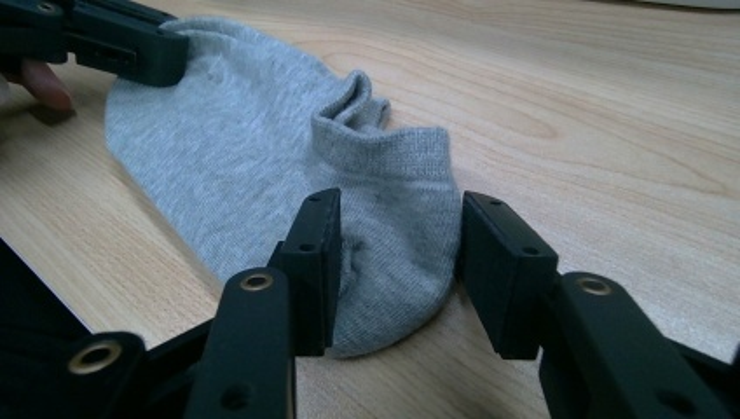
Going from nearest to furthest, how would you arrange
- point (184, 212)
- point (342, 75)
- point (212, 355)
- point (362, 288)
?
point (212, 355) < point (362, 288) < point (184, 212) < point (342, 75)

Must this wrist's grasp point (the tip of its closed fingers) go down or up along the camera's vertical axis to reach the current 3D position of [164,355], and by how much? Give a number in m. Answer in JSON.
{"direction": "down", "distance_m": 0.017}

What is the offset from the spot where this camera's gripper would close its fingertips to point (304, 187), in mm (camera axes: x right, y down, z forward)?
(-29, -13, 6)

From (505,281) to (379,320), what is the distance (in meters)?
0.031

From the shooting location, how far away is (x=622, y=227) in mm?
107

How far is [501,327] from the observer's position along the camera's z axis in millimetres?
72

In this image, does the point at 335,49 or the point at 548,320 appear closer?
the point at 548,320

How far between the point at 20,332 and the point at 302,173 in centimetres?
10.7

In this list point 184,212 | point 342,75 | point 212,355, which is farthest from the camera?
point 342,75

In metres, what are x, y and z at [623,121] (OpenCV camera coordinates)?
(0.085, -0.029, 0.125)

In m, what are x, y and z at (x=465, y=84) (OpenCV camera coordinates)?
(0.037, -0.048, 0.147)

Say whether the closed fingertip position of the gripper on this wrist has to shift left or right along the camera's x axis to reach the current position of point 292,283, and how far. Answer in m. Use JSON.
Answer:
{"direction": "left", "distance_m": 0.023}

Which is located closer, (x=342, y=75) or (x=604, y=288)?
(x=604, y=288)

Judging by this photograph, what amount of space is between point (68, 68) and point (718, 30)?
30.0cm

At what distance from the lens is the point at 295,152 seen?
13.0 cm

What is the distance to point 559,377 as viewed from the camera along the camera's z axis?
6.1 cm

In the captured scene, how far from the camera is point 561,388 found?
0.199 ft

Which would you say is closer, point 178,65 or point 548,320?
point 548,320

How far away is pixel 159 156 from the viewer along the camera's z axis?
0.479ft

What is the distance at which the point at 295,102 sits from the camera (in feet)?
0.470

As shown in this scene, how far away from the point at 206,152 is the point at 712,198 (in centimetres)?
16.3

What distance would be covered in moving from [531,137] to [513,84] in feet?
0.087

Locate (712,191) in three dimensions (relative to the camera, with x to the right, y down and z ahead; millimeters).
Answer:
(98, -5, 108)

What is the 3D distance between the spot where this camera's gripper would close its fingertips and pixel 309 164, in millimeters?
36

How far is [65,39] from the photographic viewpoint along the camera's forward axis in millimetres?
146

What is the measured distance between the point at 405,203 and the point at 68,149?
0.541 feet

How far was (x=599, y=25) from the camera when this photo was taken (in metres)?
0.151
